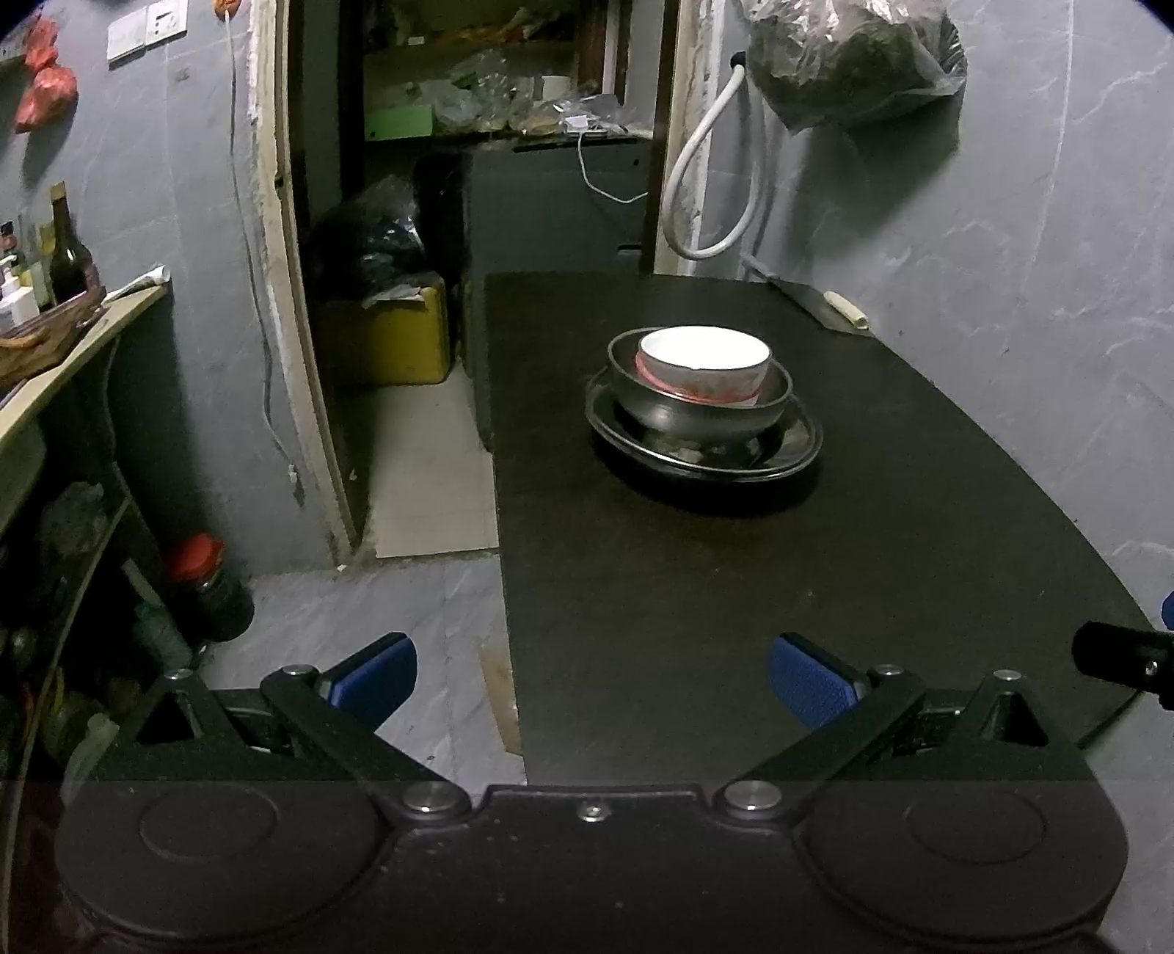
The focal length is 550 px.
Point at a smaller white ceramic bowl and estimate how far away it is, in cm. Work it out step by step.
Location: (695, 362)
Endpoints: (637, 352), (765, 373)
Apparent size = sqrt((765 - 637)^2 + (373 - 352)^2) = 130 px
True size ≈ 8.4 cm
Distance from the camera = focal length * true size / apparent size = 550 * 8.4 / 130 = 35.5 cm
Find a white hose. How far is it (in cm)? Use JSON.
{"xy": [723, 100], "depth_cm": 68.1}
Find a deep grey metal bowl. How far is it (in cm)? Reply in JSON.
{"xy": [682, 419], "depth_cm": 33.0}
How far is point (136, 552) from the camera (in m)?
0.899
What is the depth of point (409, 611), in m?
1.174
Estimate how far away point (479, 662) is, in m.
1.095
